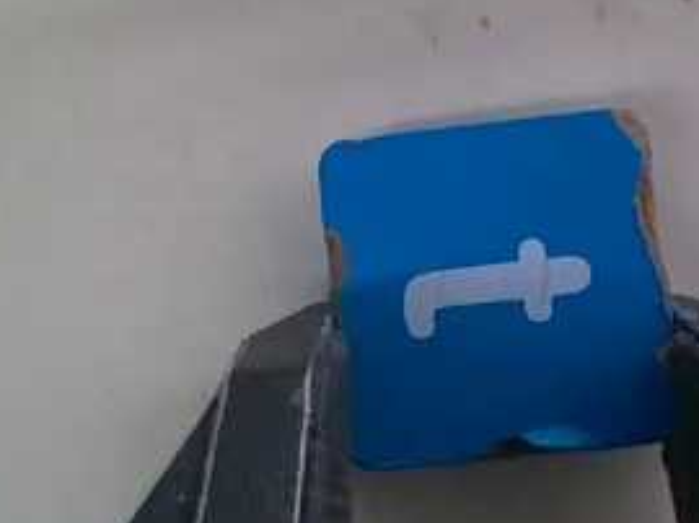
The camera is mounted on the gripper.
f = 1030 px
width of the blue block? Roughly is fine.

30mm.

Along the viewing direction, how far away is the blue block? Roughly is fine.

93mm.

